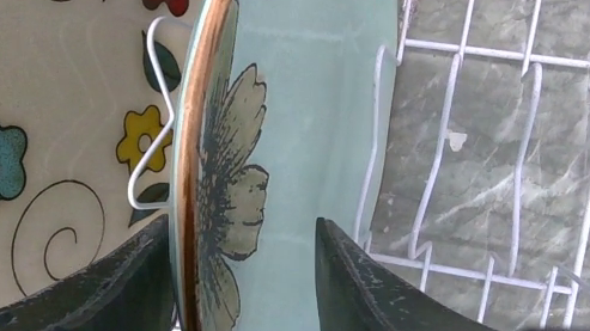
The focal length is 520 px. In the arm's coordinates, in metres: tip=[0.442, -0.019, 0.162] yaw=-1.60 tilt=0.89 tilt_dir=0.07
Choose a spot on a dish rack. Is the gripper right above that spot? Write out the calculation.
Dish rack: pixel (582, 276)
Going straight down, the gripper lands at: (248, 227)
Gap right in the image ≈ 0.157 m
Gap up in the image ≈ -0.038 m
Image right, in the arm's axes = (cos(yaw), sin(yaw)) = (cos(-1.60), sin(-1.60)) = (-0.029, -1.000)
Image up, in the arm's axes = (-sin(yaw), cos(yaw)) = (1.000, -0.029)
Move = gap right · image right + gap up · image up = 0.157 · (-0.029, -1.000) + (-0.038) · (1.000, -0.029) = (-0.043, -0.156) m
New position = tip + move = (0.442, -0.019) + (-0.043, -0.156) = (0.399, -0.175) m
Length of the move = √((-0.043)² + (-0.156)²) = 0.162 m
Lined up (within 0.02 m)? 0.162 ≥ 0.02, so no
